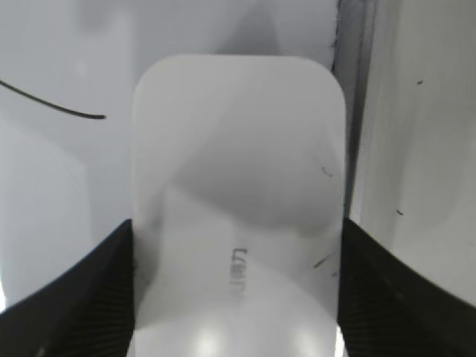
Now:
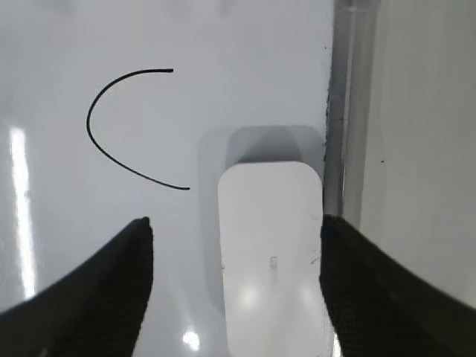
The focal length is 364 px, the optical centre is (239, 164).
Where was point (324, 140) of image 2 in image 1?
[333, 37]
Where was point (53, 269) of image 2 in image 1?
out of view
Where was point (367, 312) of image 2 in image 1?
on the gripper
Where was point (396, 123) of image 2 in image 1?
[449, 12]
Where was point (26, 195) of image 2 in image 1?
out of view
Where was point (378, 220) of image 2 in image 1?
[407, 174]
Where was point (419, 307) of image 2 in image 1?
on the gripper
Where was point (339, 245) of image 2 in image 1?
on the gripper
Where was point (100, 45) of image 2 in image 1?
out of view
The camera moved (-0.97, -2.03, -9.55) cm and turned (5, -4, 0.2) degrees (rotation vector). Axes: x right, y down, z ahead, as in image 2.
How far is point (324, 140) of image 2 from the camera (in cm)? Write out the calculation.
Same point in image 1: (333, 37)
Lens distortion: small
With the camera's turn undone = (333, 37) rotated by (-5, 4, -0.2) degrees = (357, 69)
Parallax in y = 69 - 140 = -71 px
Pixels from centre = 69 - 164 = -95 px
Depth = (focal length × move down - pixels from centre × move ahead) / parallax = (364 × (-2.03) - (-95) × (-9.55)) / (-71) = (-738.92 - 907.25) / (-71) = -1646.17 / (-71) = 23.2 cm
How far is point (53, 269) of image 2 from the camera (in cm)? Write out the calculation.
Same point in image 1: out of view, so can't triangulate
Estimated depth ≈ 25.5 cm
